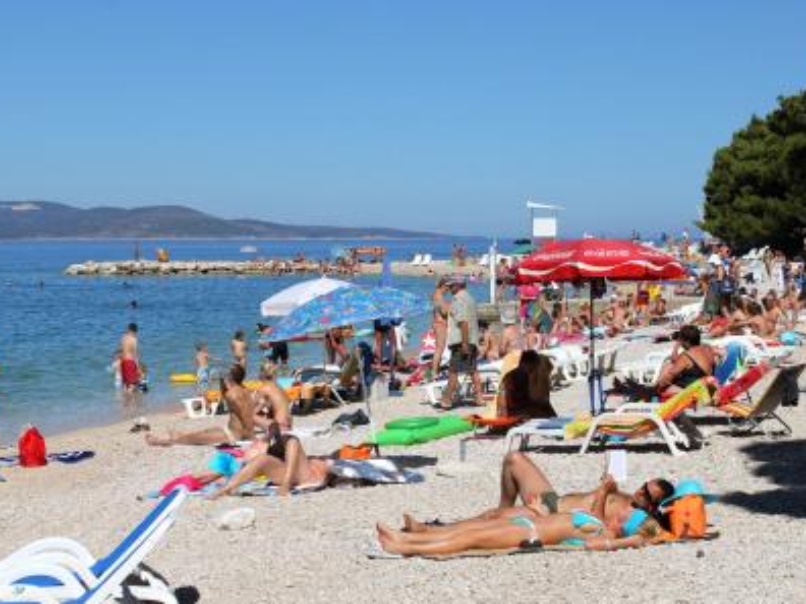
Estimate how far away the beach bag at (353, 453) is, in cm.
1039.1
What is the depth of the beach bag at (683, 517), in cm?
660.2
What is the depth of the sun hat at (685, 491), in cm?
668.8
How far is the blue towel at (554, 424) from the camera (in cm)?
993.8
